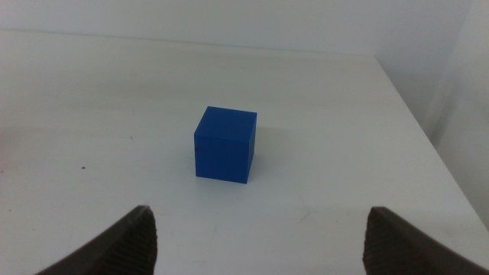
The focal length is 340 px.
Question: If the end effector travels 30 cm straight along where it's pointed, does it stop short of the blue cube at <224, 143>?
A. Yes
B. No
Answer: B.

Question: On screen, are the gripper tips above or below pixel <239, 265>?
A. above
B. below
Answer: A.

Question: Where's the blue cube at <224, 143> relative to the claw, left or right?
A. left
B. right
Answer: A.

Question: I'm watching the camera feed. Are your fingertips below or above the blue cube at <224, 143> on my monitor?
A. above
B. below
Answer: B.

